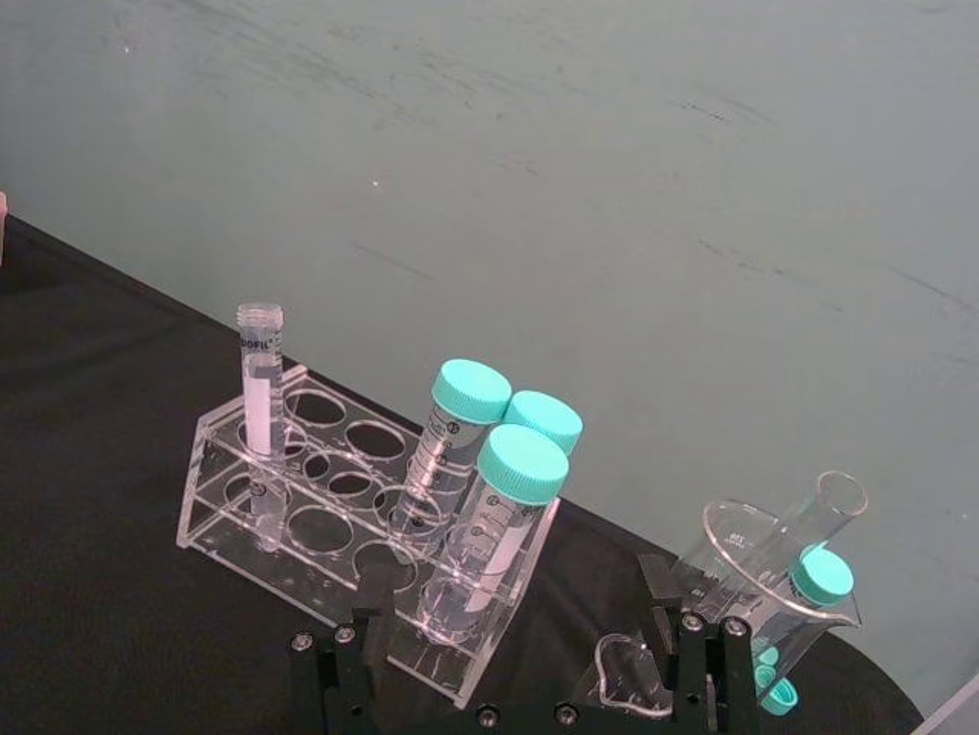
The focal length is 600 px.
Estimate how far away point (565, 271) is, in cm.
72.6
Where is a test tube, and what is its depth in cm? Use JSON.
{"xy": [260, 320], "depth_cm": 24.7}
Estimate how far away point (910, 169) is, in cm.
59.1
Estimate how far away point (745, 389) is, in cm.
70.9
